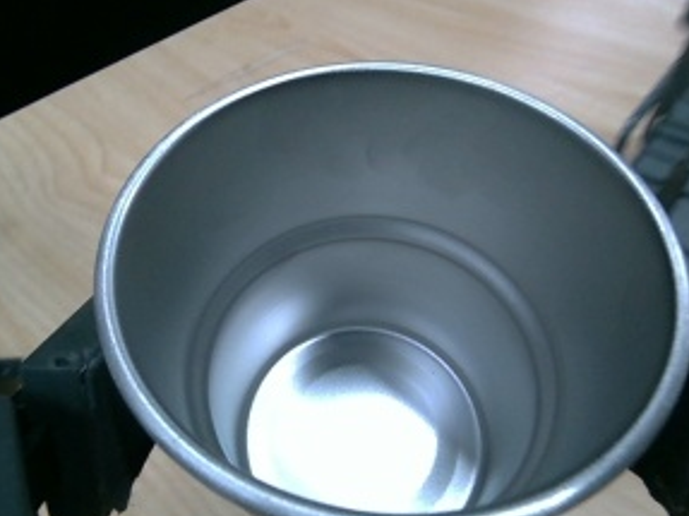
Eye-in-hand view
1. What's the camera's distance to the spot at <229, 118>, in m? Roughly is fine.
The depth is 0.07 m.
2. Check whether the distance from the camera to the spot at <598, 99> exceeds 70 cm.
nope
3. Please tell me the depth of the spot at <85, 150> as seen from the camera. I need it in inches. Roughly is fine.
That's 11 in.
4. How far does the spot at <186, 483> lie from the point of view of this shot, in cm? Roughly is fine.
The camera is 16 cm from the spot at <186, 483>.
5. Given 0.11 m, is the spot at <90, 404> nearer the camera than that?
yep
